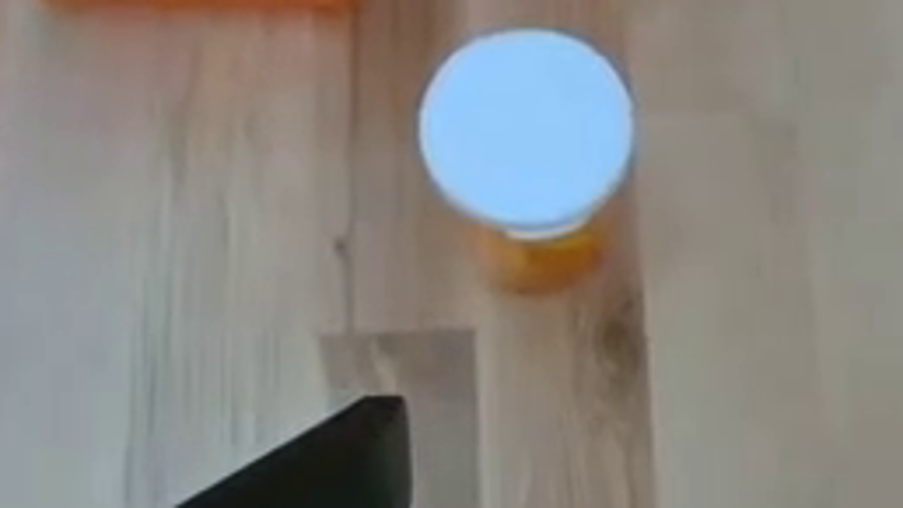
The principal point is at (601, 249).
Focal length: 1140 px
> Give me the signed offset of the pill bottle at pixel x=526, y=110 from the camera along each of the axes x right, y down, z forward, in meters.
(-0.016, -0.029, 0.240)
